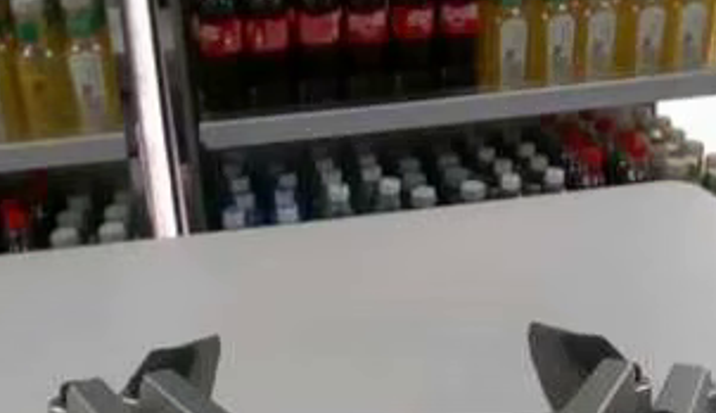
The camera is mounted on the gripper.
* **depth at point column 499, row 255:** 23.1 in
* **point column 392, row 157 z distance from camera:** 54.1 in
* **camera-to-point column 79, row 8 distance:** 41.6 in
